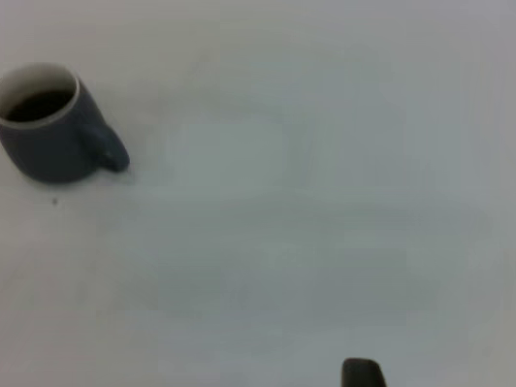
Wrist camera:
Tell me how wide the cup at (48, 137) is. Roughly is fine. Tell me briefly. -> 10 centimeters, roughly.
